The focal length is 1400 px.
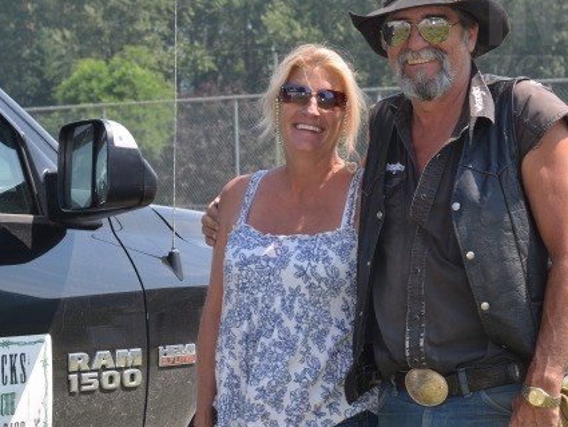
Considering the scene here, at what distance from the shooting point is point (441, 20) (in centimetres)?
312

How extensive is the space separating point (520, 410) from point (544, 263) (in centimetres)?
32

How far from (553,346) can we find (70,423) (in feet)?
3.79

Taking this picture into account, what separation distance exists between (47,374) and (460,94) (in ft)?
3.74

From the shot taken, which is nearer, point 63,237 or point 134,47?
point 63,237

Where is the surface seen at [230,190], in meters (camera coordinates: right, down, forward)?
(-0.14, -0.06, 3.57)

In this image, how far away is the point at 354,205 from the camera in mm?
3325

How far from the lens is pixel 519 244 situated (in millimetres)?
2929

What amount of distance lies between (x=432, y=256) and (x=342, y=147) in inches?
23.4

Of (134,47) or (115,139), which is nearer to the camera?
(115,139)

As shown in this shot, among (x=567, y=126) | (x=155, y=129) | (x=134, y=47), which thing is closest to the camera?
(x=567, y=126)

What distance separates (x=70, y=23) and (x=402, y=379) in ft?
112

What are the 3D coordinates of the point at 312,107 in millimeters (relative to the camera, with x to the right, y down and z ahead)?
(68, -257, 3403)

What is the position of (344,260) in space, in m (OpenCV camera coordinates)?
(0.14, 0.11, 3.24)

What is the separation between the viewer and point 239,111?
19133mm

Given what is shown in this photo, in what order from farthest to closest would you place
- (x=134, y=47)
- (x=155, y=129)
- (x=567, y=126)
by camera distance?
(x=134, y=47), (x=155, y=129), (x=567, y=126)

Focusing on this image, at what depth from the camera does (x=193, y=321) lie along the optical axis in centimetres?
378

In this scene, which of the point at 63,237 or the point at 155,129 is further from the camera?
the point at 155,129

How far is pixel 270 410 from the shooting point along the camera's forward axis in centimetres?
326

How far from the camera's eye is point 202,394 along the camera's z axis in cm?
349

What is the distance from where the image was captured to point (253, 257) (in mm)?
3321

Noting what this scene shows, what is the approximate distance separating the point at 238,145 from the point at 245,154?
68 centimetres

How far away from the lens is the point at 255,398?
328cm
